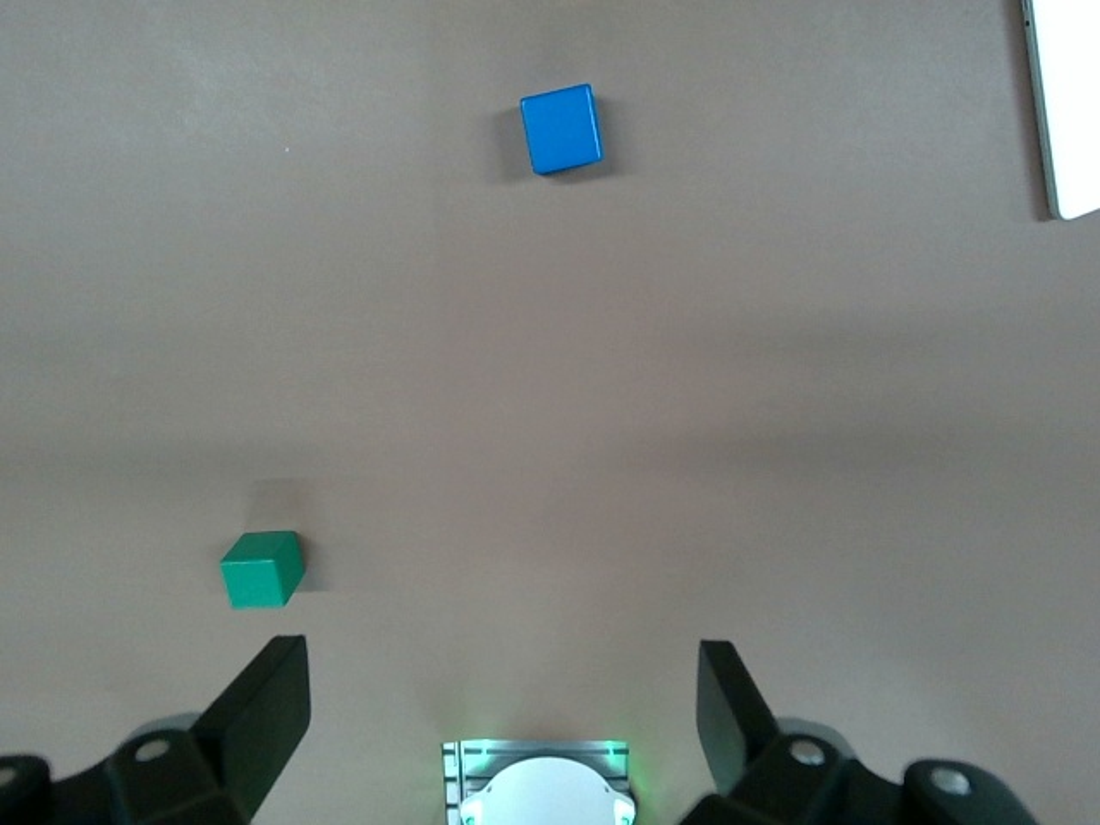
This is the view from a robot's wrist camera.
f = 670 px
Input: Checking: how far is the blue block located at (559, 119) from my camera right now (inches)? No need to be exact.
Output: 18
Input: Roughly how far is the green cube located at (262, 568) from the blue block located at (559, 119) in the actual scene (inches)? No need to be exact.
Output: 17
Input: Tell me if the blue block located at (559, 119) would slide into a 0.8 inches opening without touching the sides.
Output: No.
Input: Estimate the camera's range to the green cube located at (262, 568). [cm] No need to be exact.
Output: 57
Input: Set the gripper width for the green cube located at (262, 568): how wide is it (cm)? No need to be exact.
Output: 7
